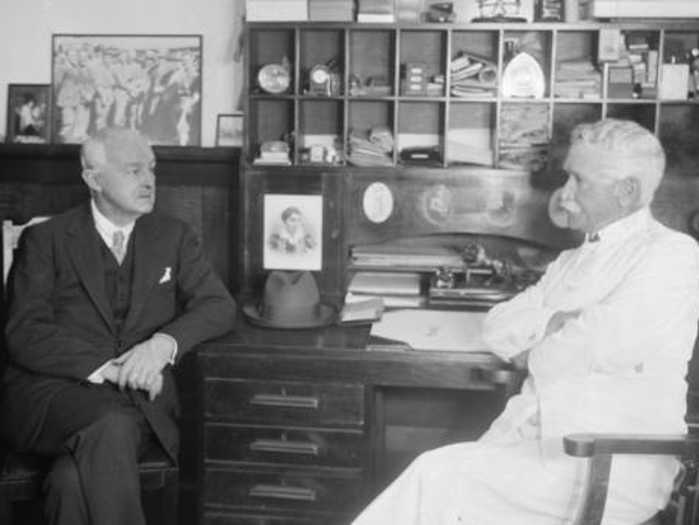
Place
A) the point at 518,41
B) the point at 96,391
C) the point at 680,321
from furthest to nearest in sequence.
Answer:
the point at 518,41 → the point at 96,391 → the point at 680,321

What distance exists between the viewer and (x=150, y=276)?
125 inches

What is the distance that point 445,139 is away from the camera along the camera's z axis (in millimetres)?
3600

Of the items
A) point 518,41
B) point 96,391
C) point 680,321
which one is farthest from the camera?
point 518,41

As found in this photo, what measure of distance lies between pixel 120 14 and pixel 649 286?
2640 mm

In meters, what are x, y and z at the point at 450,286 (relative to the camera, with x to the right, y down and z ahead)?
(0.39, 0.09, 3.58)

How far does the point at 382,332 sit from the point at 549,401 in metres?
0.78

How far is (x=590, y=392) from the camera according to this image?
255cm

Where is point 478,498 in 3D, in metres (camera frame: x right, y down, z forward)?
(0.35, 0.63, 2.52)

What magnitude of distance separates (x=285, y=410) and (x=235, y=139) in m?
1.41

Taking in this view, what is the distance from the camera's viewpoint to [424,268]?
3672 mm

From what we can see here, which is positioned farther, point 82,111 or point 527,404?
point 82,111

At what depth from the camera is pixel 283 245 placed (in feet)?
12.2

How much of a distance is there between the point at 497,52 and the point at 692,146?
2.76 ft

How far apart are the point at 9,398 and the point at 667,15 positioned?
268 centimetres

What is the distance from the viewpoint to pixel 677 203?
11.7ft

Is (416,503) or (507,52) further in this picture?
(507,52)

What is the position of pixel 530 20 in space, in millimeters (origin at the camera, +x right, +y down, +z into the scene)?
(706, -945, 3575)

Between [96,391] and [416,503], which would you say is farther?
[96,391]

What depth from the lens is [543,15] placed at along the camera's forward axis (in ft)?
11.4

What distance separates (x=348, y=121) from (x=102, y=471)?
170cm

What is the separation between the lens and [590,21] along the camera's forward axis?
11.3 ft

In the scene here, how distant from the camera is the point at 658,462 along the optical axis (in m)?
2.54
